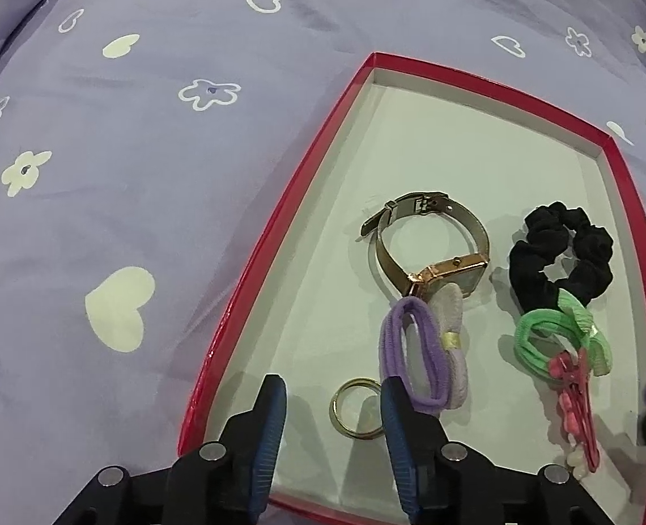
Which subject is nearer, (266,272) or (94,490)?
(94,490)

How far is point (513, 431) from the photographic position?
120 mm

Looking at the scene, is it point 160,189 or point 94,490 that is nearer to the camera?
point 94,490

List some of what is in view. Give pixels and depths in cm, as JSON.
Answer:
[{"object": "bed", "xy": [122, 152], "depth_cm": 18.2}]

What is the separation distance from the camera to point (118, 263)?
0.148m

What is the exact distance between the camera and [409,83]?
0.246m

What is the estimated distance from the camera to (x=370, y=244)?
0.168m

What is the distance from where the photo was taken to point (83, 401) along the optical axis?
114mm

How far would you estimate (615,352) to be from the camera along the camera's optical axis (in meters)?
0.138

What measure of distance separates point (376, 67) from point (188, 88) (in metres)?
0.142

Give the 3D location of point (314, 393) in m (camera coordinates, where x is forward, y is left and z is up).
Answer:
(0.130, 0.004, -0.051)

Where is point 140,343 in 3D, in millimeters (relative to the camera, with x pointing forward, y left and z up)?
(131, 78, -33)

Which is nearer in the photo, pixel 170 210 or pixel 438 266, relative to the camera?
pixel 438 266

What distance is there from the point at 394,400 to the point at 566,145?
264mm

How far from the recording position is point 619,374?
131 mm

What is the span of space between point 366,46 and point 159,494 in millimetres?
316

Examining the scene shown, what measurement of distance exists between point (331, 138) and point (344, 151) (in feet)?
0.044

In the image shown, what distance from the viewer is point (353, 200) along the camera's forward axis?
18.2 centimetres
